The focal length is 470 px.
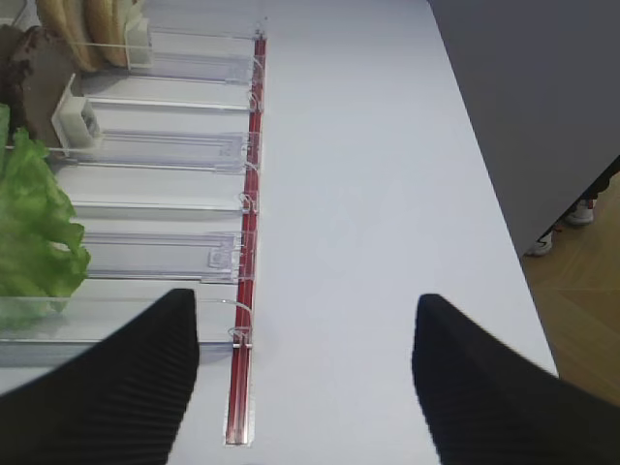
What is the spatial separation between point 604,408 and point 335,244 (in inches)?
10.94

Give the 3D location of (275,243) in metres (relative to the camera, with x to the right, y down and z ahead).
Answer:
(-0.027, 0.019, 0.342)

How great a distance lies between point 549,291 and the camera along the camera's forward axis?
128.5 centimetres

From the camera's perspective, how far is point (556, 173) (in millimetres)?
825

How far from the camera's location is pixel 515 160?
0.809m

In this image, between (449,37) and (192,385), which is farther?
(449,37)

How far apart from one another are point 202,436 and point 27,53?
0.262 metres

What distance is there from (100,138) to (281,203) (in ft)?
0.515

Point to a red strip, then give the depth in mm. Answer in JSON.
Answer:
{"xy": [248, 291], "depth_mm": 316}

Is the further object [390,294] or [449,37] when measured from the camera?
[449,37]

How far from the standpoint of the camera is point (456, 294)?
330mm

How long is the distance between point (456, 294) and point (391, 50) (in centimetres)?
29.1

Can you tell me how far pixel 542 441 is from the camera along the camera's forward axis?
61 mm

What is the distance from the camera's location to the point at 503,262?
0.352m

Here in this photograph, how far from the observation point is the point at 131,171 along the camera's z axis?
37.0 centimetres

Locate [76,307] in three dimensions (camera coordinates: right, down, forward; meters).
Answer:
(-0.148, 0.056, 0.298)

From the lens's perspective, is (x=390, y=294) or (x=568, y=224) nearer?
(x=390, y=294)

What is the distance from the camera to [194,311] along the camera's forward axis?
0.117 meters
